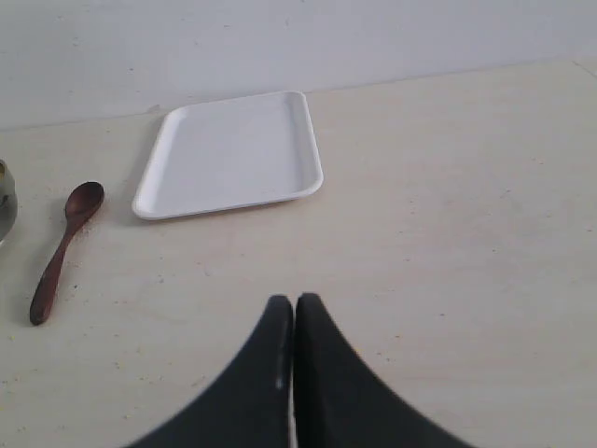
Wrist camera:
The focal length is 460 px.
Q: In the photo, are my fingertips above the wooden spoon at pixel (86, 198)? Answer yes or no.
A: no
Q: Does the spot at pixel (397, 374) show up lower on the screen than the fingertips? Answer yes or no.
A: yes
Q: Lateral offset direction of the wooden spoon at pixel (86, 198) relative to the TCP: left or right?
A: left
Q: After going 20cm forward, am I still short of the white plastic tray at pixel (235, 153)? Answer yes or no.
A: yes
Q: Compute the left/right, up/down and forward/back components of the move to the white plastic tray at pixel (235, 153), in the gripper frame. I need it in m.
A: left: 0.067; down: 0.061; forward: 0.429
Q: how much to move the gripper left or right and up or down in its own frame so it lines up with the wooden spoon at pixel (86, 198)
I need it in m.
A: left: 0.218; down: 0.093
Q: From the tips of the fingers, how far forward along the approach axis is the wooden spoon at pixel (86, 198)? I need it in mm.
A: 363
